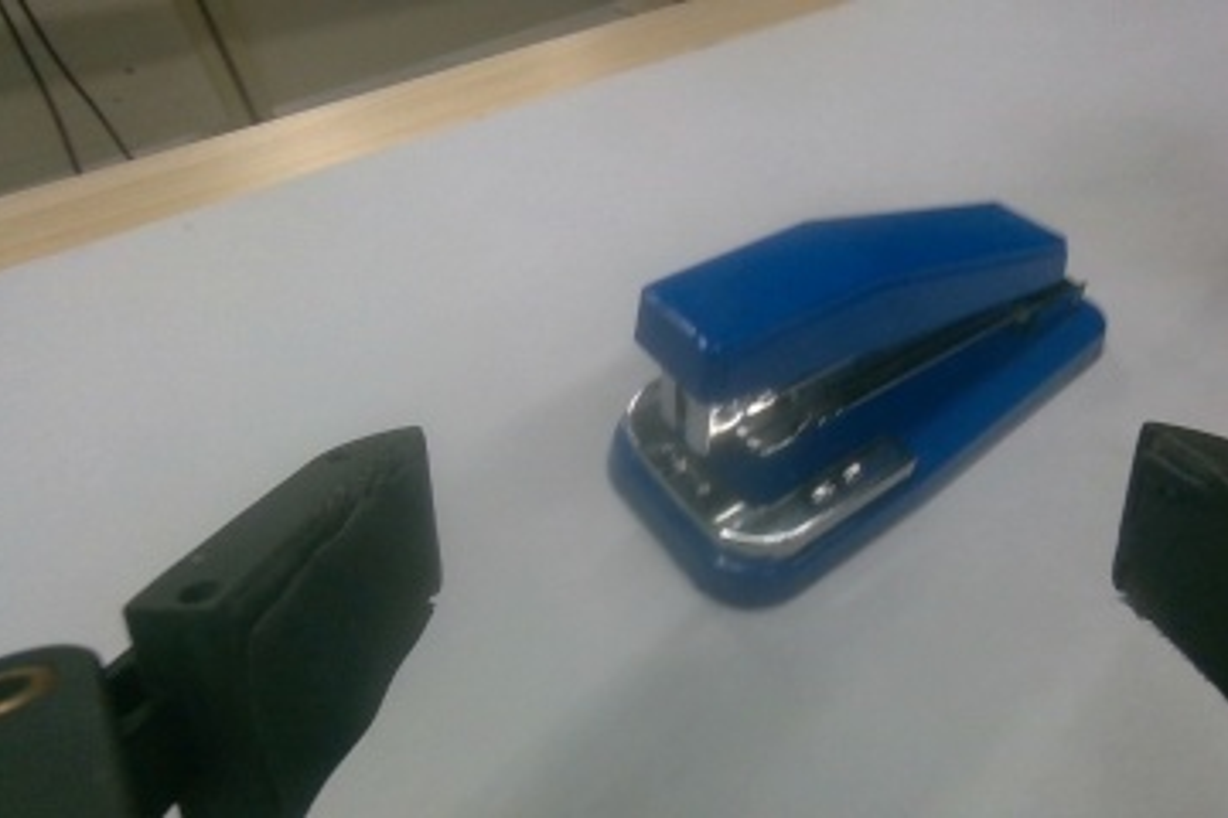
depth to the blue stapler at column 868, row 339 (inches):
5.7
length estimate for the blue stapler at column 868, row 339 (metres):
0.117
